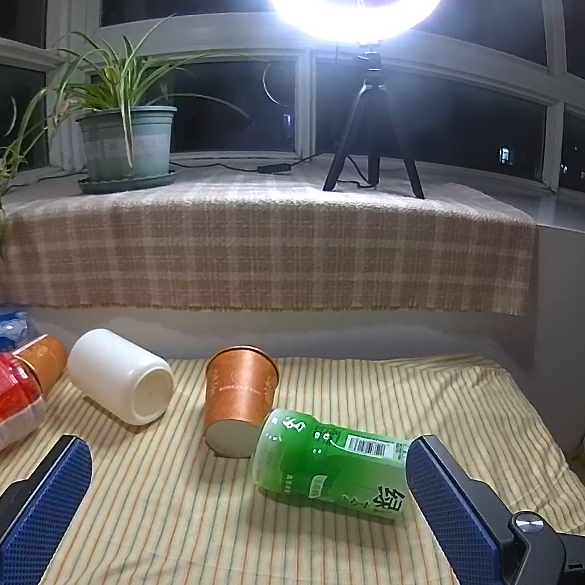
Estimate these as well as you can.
Dragging the mouse pointer from the green cup at [332, 465] to the orange paper cup at [239, 408] in this image, which way would it move, right or left?
A) left
B) right
-> A) left
To move the green cup at [332, 465] onto the spot of the orange paper cup at [239, 408] by the shortest path, which way does it go in the image, left or right?
A) right
B) left
-> B) left
